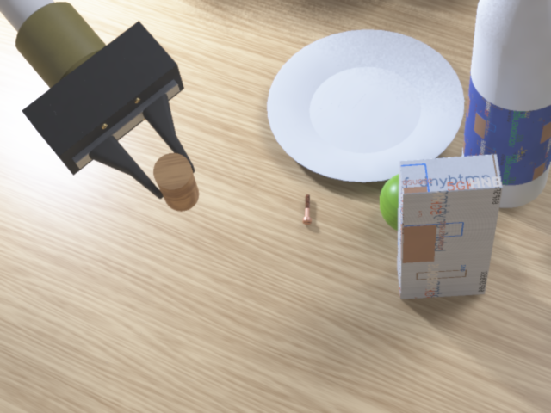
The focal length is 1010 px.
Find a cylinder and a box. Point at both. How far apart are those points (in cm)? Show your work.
Cylinder: at (176, 181), depth ≈ 78.9 cm
Box: at (447, 224), depth ≈ 86.6 cm
Offset in the image plane ≈ 22.7 cm
Depth offset = 86.6 - 78.9 = 7.7 cm
Straight-line distance = √(offset in the image plane² + depth offset²) = √(22.7² + 7.7²) = 24.0 cm
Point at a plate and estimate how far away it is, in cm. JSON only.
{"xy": [365, 104], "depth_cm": 110.9}
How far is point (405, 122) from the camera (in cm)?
109.0
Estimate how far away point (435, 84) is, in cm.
110.6
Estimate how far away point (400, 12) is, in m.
1.186
